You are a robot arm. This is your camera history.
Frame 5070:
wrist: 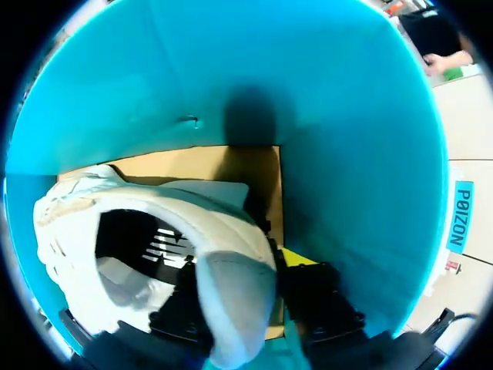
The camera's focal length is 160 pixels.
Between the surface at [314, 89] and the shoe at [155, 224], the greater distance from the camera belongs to the shoe at [155, 224].
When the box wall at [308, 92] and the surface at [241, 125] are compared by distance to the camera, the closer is the box wall at [308, 92].
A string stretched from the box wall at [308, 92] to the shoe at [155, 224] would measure 12.5 cm.
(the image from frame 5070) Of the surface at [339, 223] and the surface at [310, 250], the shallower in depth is the surface at [339, 223].
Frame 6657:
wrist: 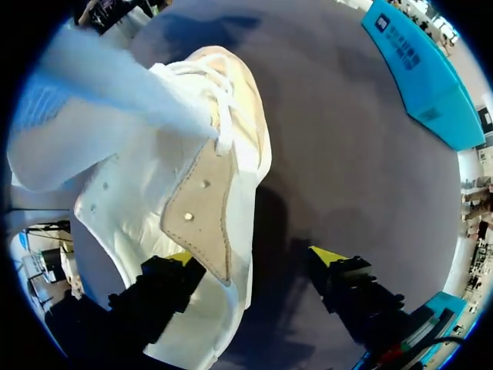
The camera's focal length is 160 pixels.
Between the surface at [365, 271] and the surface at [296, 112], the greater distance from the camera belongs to the surface at [296, 112].
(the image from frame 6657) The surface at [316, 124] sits 16.8 cm from the camera.
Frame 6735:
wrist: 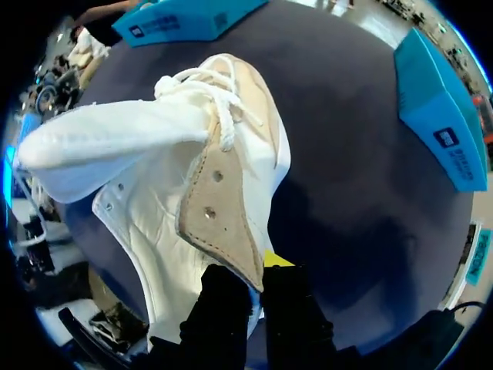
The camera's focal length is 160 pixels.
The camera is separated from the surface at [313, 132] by 21.2 cm.
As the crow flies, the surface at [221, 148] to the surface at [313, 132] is 17.4 cm.
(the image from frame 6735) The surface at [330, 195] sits 20.9 cm from the camera.
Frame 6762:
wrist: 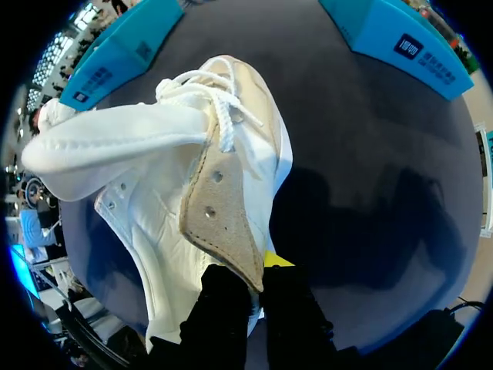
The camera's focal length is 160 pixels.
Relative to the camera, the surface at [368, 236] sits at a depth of 16.4 cm.
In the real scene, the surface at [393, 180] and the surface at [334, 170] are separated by 9.5 cm, point to point.
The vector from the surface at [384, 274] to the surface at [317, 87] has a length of 28.3 cm.
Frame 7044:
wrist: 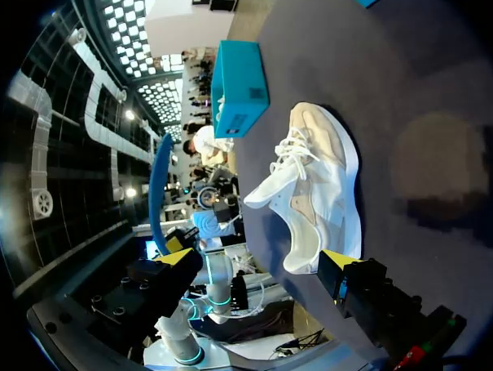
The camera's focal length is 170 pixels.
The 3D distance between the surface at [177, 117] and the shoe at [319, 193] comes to 866.0 cm.
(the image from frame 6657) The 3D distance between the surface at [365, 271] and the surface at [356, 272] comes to 0.7 cm.
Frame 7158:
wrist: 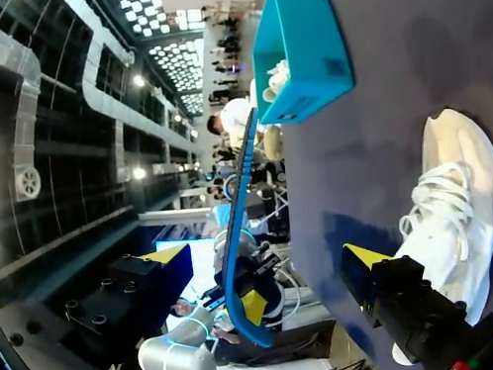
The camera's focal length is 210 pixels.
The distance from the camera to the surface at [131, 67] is 587.7 cm.
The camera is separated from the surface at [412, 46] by 17.3 cm.
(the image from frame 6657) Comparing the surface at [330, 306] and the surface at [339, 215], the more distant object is the surface at [339, 215].
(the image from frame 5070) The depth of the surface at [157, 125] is 8.2 cm.
